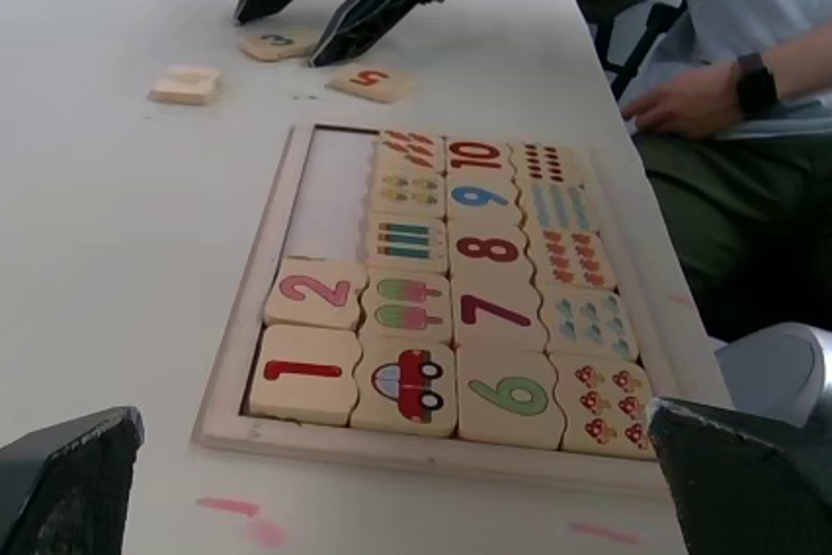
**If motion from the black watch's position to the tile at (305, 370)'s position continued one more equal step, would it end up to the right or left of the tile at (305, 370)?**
left

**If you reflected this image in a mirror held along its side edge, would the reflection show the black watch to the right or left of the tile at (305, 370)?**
left

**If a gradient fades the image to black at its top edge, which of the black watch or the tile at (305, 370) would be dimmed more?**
the black watch

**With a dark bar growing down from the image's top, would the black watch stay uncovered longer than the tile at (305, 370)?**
no

